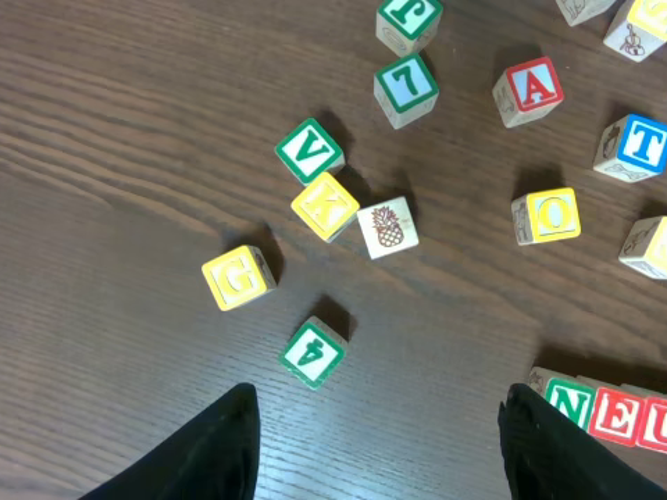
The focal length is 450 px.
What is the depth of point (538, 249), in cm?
29.8
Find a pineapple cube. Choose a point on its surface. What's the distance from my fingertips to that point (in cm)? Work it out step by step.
Where the fingertips would meet: pixel (372, 410), depth ~ 9.5 cm
Pineapple cube: pixel (389, 227), depth ~ 26.6 cm
Forward = object depth - fingertip depth = 26.6 - 9.5 = 17.1 cm
Right of the fingertips ~ 0.9 cm
Down from the fingertips ~ -4.8 cm
Straight-line distance = sqrt(forward**2 + right**2 + down**2) = sqrt(17.1**2 + 0.9**2 + (-4.8)**2) = 17.8 cm
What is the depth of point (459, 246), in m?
0.30
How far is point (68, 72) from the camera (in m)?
0.30
